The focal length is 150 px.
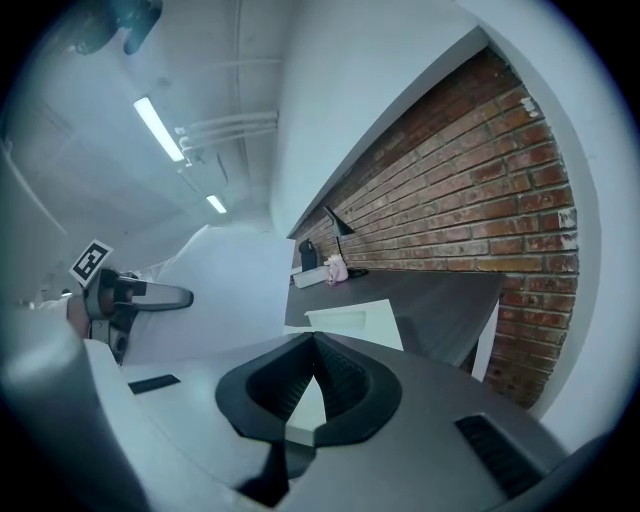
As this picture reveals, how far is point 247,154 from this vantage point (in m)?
2.248

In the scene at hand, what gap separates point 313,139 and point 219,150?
215.0 centimetres

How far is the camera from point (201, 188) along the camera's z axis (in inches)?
92.23

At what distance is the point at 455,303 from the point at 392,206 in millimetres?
548

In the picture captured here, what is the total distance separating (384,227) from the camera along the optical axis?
0.797 metres

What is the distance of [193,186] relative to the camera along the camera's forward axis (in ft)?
7.164

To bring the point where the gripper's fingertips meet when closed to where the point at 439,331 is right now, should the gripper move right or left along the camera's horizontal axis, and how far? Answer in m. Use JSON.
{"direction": "right", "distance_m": 0.265}

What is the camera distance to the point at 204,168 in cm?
188.4

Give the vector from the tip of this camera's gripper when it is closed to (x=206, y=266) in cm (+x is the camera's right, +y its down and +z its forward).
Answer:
(-15.4, -4.0, 8.1)

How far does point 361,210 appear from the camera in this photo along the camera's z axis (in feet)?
3.086

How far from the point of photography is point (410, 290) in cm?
49.0

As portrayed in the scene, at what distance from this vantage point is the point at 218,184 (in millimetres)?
2458

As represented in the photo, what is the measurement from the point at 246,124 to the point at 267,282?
227.5cm

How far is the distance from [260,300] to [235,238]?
0.112 meters

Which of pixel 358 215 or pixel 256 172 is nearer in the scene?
pixel 358 215

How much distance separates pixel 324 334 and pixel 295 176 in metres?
1.721

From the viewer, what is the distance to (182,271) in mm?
170

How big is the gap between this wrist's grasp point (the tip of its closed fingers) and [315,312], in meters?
0.341

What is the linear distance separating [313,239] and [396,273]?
4.473 feet

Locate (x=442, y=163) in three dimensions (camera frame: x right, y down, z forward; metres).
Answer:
(0.456, -0.346, 0.411)

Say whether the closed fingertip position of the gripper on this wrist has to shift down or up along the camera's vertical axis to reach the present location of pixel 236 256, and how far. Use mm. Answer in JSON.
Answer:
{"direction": "up", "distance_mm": 54}

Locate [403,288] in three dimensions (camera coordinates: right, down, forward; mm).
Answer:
(323, 120, 526)

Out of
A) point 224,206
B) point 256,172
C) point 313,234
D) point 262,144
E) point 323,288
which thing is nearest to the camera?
point 323,288

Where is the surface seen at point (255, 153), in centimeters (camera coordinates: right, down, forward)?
(-113.3, -186.2, 228.5)

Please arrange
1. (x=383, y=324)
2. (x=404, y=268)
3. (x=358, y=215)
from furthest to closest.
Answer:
(x=358, y=215)
(x=404, y=268)
(x=383, y=324)

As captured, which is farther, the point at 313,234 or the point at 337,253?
the point at 313,234

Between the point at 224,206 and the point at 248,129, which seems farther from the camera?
the point at 224,206
